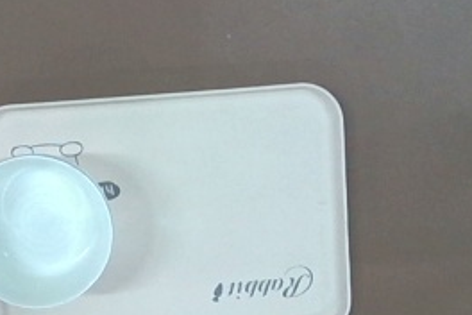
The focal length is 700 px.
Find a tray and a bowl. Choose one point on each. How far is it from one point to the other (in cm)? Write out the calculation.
Tray: pixel (254, 222), depth ≈ 58.6 cm
Bowl: pixel (34, 231), depth ≈ 57.0 cm
Offset across the image ≈ 18.3 cm
Depth offset = 58.6 − 57.0 = 1.6 cm
Total distance = √(offset across the image² + depth offset²) = √(18.3² + 1.6²) = 18.4 cm
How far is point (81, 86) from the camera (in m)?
0.573
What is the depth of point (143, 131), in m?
0.577
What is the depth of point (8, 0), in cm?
56.4
